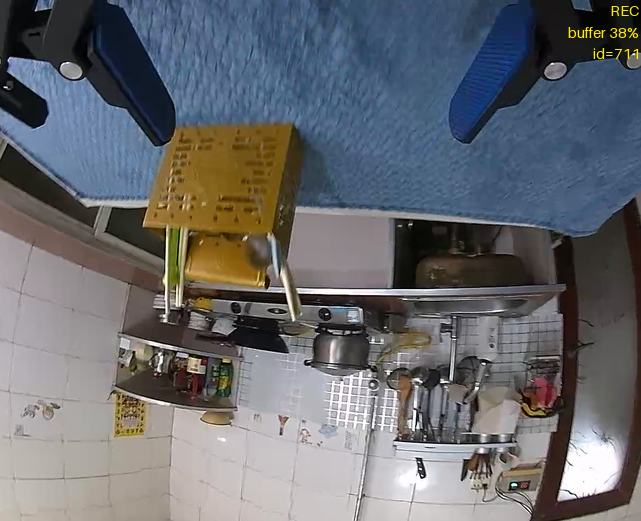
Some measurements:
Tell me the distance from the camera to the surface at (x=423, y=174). 40.0 centimeters
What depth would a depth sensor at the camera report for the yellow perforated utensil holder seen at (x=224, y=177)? 32.6 centimeters
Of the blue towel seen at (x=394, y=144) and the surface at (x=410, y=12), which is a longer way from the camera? the blue towel seen at (x=394, y=144)
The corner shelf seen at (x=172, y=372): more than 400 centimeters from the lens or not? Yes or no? no
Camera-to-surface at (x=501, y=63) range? 6.6 centimeters
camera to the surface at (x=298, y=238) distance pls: 140.8 centimeters
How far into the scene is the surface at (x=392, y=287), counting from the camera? 116.2 centimeters
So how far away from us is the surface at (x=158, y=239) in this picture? 130.3 centimeters
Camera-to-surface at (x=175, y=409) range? 201.1 centimeters
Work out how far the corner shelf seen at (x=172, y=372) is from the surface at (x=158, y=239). 95.7 centimeters
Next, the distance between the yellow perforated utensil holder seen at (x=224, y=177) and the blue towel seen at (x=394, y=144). 18.9 centimeters
